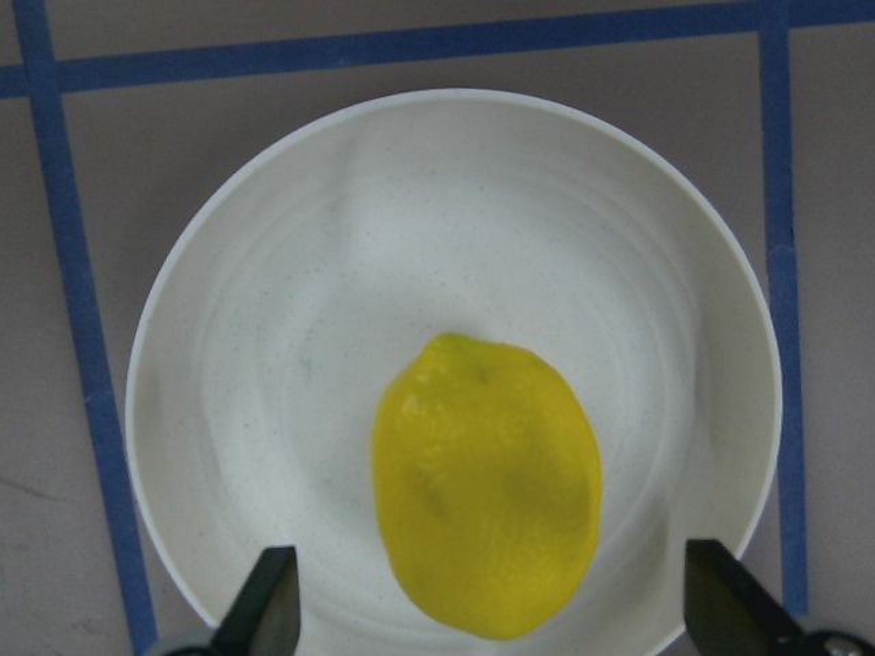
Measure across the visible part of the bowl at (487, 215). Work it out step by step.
Real size ≈ 19.3 cm
Opposite edges: (129, 372), (778, 372)
Size in the image = 778 − 129 = 649 px
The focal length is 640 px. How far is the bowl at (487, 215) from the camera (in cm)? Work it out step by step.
Depth = focal length × real size ÷ size in the image = 640 × 19.3 ÷ 649 = 19.0 cm
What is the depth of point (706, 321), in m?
0.203
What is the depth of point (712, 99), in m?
0.207
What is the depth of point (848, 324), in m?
0.220
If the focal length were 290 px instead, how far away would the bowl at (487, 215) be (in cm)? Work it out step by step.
Depth = focal length × real size ÷ size in the image = 290 × 19.3 ÷ 649 = 8.6 cm
